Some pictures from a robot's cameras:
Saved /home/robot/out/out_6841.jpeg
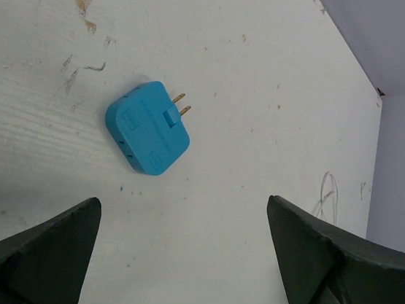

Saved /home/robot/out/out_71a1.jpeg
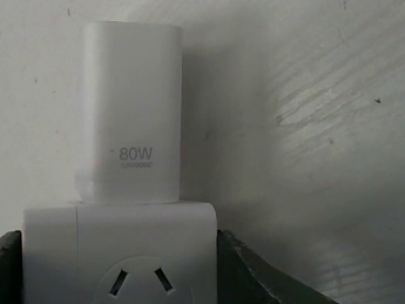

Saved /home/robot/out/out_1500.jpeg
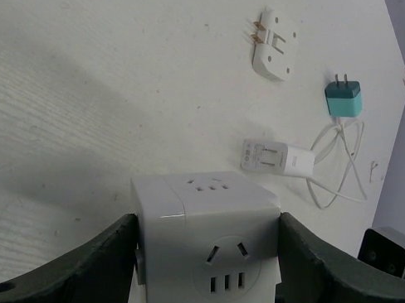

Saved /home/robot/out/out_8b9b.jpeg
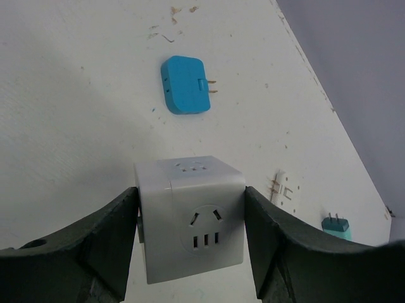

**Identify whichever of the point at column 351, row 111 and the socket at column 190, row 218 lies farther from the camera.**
point at column 351, row 111

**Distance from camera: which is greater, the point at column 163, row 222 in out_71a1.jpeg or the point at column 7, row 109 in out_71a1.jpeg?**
point at column 7, row 109 in out_71a1.jpeg

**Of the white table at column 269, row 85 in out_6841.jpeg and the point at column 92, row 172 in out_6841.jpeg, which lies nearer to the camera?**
point at column 92, row 172 in out_6841.jpeg

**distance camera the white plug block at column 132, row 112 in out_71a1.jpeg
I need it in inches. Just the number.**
5

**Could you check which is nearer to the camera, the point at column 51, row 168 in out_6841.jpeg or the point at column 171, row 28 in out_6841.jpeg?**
point at column 51, row 168 in out_6841.jpeg

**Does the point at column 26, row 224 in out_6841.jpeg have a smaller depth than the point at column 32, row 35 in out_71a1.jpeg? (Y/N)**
Y

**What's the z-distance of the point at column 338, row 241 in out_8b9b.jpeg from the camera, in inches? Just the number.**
3

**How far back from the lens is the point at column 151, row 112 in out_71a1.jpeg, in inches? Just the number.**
6

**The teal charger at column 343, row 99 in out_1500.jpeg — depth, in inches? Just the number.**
17

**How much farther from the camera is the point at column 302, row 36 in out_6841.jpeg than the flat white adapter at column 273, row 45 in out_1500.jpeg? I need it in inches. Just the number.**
4

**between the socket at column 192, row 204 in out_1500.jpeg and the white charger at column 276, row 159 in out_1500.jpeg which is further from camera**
white charger

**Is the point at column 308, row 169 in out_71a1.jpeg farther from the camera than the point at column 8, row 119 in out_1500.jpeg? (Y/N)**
N

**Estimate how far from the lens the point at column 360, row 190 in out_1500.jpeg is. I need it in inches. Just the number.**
23

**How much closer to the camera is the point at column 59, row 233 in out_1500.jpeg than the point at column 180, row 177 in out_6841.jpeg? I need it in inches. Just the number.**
2

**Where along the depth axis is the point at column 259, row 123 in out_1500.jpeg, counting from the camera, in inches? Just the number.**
14

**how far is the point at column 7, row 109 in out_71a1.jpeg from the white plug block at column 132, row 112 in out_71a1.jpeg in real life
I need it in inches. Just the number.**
6

